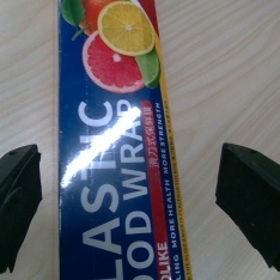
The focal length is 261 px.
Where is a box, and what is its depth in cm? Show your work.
Pixel: (120, 180)
Opposite edges: (59, 143), (172, 143)
Size in pixels = 172 − 59 = 113 px
True size ≈ 4.5 cm
Depth = focal length × true size / size in pixels = 261 × 4.5 / 113 = 10.4 cm
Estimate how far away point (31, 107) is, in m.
0.15
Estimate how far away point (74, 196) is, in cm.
9.2
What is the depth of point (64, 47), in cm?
10.8
